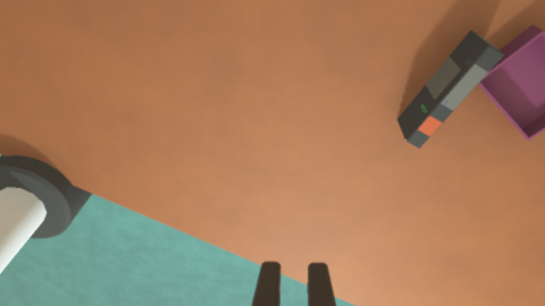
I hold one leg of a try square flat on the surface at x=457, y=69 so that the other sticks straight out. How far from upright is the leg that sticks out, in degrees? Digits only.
90

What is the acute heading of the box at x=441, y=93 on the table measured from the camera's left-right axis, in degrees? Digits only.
62

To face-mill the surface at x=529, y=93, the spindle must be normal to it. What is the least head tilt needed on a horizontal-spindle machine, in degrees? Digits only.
90

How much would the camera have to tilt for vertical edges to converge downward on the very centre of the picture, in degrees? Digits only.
33

